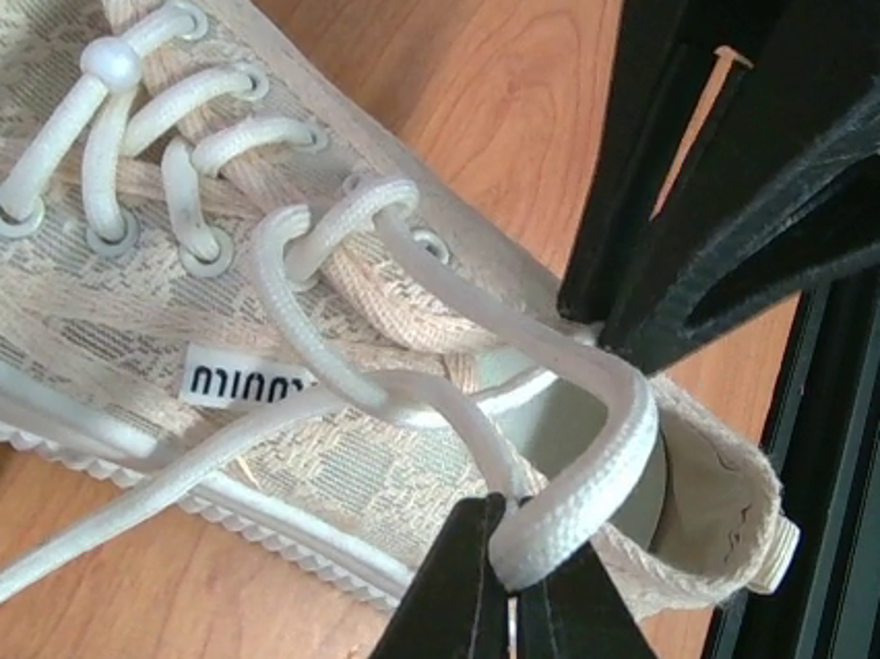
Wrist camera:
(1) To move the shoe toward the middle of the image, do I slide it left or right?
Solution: Right
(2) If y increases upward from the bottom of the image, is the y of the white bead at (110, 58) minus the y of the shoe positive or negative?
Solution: Positive
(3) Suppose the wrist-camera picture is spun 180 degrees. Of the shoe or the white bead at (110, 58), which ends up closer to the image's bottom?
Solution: The white bead
